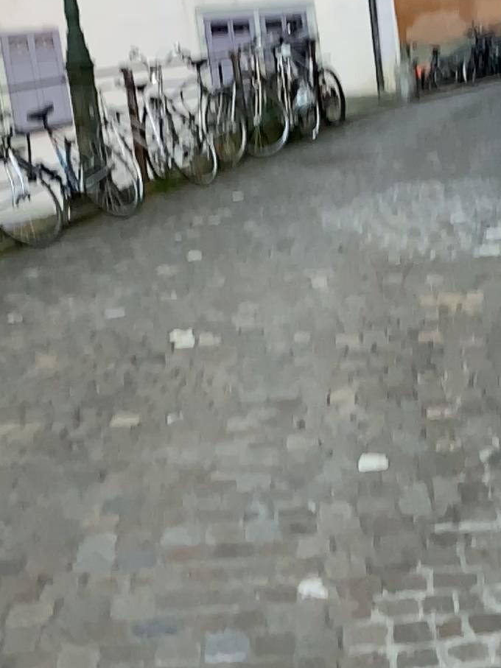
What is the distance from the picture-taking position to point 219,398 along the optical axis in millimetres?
4036

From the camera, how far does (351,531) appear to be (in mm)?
2957

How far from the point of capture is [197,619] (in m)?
2.61

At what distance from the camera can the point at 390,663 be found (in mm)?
2374

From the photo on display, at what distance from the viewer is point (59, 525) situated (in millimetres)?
3140

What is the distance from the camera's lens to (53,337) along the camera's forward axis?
4955 millimetres

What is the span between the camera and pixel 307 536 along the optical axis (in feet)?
9.68

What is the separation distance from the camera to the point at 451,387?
390 centimetres
